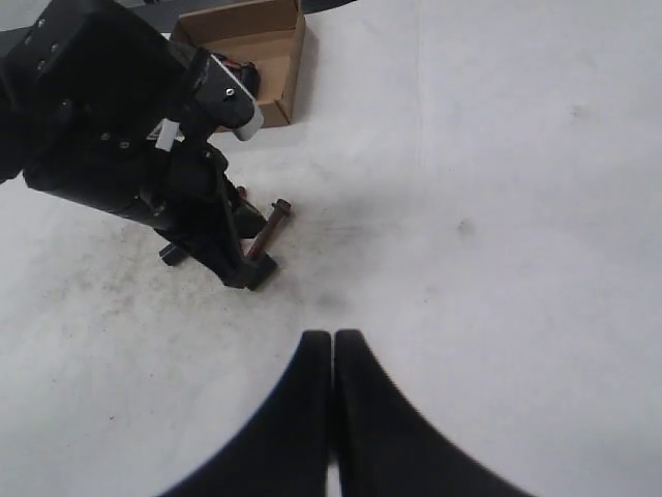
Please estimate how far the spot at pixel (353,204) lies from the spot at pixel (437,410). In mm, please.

The actual distance between the spot at pixel (353,204) and the spot at pixel (437,410) is close to 197 millimetres.

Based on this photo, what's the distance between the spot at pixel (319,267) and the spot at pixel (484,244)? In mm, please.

The real-world distance between the spot at pixel (319,267) and the spot at pixel (484,244) is approximately 146 millimetres.

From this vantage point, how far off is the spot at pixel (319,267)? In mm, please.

The depth of the spot at pixel (319,267) is 463 millimetres.

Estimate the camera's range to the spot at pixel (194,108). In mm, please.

The distance from the camera to the spot at pixel (194,108) is 300 millimetres.

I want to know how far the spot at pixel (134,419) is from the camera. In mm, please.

Relative to the camera, the spot at pixel (134,419) sits at a depth of 444 millimetres.

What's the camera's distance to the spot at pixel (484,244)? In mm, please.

In camera coordinates, the spot at pixel (484,244) has a depth of 429 millimetres.

